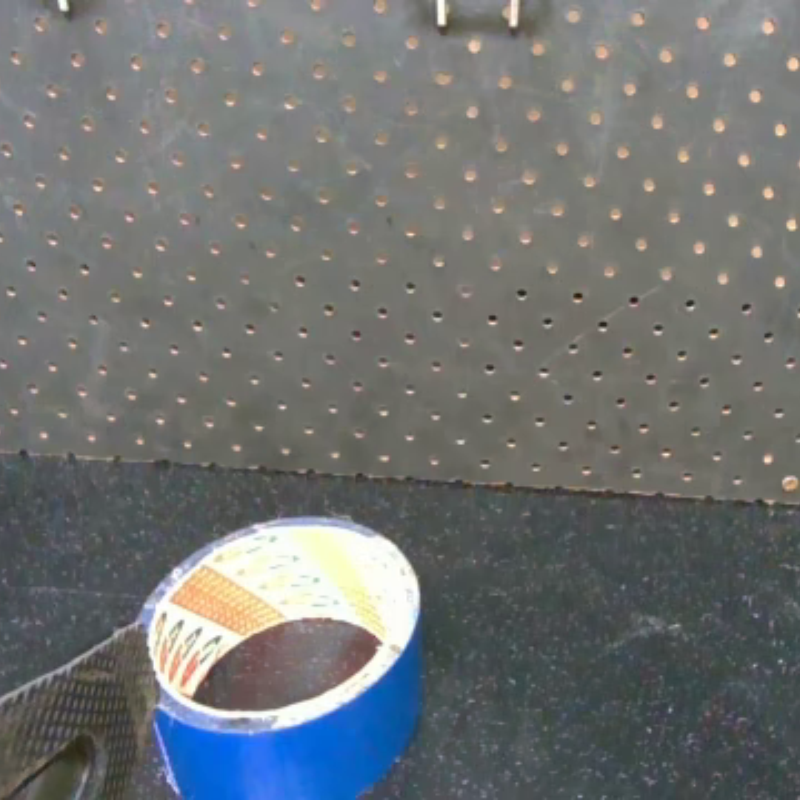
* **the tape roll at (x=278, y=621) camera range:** 28 cm
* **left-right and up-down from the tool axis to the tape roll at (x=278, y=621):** left 9 cm, down 13 cm
